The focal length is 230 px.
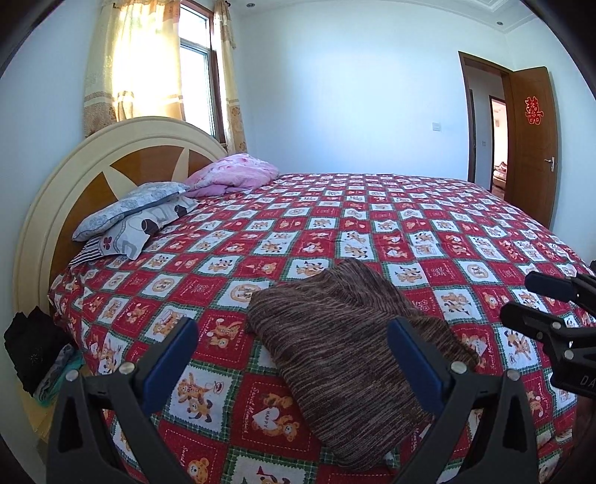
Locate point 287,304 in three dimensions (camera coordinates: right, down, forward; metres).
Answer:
(-0.012, 0.073, 0.258)

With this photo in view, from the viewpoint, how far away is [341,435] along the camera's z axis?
0.14 metres

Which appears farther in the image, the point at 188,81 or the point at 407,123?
the point at 407,123

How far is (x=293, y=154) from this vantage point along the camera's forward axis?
2351mm

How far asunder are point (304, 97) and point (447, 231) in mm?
2170

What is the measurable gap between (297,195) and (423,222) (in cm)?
55.9

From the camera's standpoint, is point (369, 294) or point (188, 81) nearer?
point (369, 294)

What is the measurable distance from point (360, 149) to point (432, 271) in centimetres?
212.0

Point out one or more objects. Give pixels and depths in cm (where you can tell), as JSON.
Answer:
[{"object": "red teddy-bear quilt", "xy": [373, 231], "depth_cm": 60.1}, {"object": "wooden door", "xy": [533, 145]}, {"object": "brown knit garment", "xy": [347, 357], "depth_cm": 21.5}, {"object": "curtained window", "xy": [194, 74]}, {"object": "round headboard", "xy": [112, 149], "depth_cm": 73.9}, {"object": "pink blanket", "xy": [235, 175], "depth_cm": 118.0}]

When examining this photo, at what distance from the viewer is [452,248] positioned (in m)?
0.46

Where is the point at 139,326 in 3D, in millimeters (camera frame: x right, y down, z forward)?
(-259, 136, 289)

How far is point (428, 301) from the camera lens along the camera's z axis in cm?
31.5

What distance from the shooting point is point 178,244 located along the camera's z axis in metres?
0.59

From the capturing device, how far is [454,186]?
3.539 feet

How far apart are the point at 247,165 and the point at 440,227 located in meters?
1.17

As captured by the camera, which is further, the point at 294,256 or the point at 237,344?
the point at 294,256

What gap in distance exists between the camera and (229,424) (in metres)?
0.17

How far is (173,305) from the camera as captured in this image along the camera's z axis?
337mm
